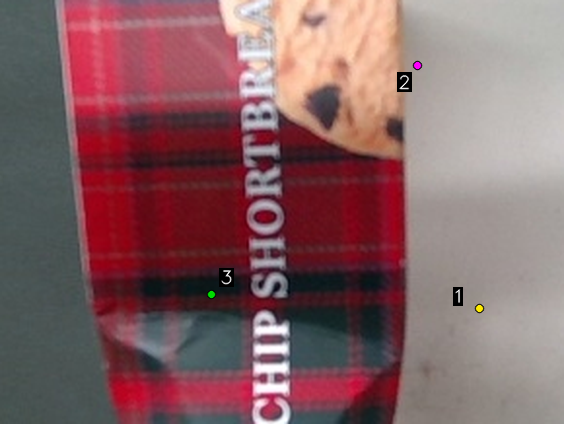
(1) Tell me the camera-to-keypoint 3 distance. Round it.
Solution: 0.09 m
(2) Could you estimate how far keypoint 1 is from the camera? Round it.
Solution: 0.18 m
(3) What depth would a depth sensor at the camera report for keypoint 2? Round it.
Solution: 0.17 m
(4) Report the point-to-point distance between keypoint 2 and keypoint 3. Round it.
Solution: 0.10 m
